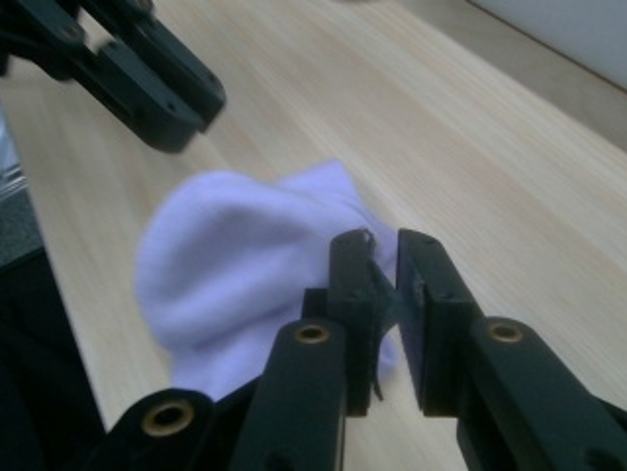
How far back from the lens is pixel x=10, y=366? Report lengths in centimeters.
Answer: 29.5 centimeters.
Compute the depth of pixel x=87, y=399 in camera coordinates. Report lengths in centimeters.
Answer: 28.3 centimeters.
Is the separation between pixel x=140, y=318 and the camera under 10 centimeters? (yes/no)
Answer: No.
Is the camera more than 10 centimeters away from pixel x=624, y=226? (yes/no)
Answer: Yes.
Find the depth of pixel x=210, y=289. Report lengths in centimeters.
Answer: 13.9 centimeters.
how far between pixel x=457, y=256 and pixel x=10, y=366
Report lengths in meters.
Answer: 0.299 meters.
